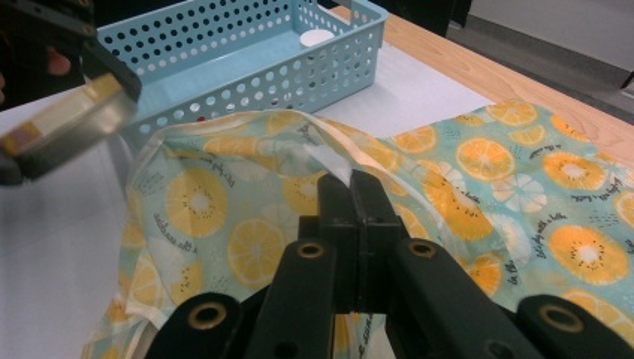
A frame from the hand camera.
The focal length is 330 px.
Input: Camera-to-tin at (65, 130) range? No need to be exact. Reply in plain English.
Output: Looks like 6 inches.
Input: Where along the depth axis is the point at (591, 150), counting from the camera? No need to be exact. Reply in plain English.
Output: Close to 12 inches.
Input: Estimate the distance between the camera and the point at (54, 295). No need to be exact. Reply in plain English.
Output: Around 10 inches.
